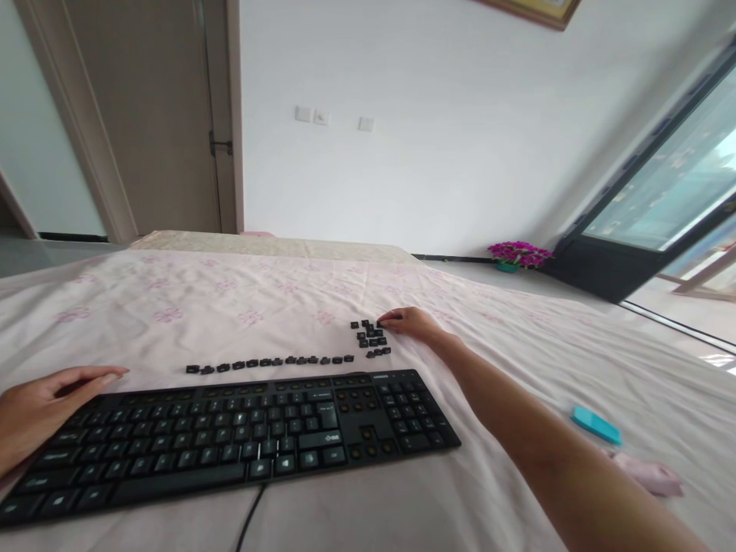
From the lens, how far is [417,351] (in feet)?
1.55

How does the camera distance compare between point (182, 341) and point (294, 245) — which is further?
point (294, 245)

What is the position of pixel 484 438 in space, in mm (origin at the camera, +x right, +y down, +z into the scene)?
(148, 281, 344)

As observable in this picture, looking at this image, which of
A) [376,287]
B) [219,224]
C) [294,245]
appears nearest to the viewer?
[376,287]

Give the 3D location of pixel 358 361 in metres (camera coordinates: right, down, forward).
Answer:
(-0.018, 0.191, 0.411)

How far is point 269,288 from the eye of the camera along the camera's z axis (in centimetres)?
56.9

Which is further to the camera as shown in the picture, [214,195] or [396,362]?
[214,195]

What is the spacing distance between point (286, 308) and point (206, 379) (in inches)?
8.80

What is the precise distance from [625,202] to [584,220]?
26.90 inches

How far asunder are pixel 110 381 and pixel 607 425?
27.50 inches

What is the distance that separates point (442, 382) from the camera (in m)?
0.41

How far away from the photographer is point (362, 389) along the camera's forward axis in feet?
1.14

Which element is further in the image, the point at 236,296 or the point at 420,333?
the point at 236,296

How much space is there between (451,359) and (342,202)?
1.58 metres

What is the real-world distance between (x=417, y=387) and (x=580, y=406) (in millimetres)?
275

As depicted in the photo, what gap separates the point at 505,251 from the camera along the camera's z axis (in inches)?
99.89

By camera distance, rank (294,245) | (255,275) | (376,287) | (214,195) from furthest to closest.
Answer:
(214,195), (294,245), (376,287), (255,275)

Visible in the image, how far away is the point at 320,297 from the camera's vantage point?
576mm

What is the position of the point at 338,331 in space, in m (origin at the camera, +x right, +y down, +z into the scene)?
(-0.061, 0.144, 0.469)

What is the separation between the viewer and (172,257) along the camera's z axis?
60.9 centimetres

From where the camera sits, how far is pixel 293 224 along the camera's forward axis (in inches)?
66.57

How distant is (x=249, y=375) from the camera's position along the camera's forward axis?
33.5cm

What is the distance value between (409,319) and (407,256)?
600 mm
